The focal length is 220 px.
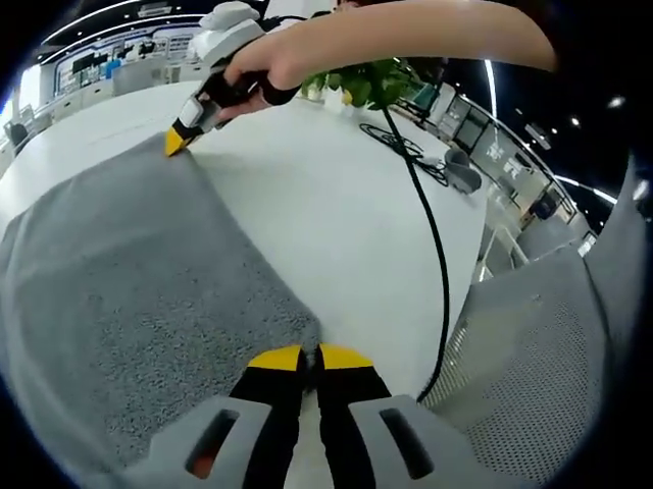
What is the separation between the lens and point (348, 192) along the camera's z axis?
0.279 m

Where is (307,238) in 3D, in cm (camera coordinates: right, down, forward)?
(-1.1, -0.9, 20.0)

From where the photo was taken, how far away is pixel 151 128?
264 mm

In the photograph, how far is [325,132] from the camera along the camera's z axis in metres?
0.429

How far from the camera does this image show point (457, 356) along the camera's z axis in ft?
0.524

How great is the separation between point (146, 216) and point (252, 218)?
10.0 centimetres

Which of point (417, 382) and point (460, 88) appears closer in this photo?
point (417, 382)

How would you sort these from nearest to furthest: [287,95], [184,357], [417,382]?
[184,357] < [417,382] < [287,95]

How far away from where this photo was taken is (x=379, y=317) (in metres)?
0.168

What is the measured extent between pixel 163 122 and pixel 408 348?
0.521m

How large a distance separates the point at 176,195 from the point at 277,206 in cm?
10.3

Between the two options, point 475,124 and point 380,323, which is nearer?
point 380,323

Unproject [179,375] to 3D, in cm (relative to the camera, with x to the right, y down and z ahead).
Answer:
(-7.6, 6.9, 8.3)

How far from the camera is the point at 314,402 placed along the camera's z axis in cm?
11.1

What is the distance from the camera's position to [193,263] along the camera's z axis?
0.131 meters

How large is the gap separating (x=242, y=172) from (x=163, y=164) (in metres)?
0.098

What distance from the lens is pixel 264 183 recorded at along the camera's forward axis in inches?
9.24

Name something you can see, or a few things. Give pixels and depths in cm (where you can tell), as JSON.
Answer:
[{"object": "grey mesh chair", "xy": [541, 347]}, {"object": "green plant", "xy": [371, 82], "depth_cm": 46.6}, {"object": "grey towel", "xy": [133, 295]}, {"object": "black cable", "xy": [439, 248]}, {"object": "white table", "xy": [337, 204], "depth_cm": 25.2}]
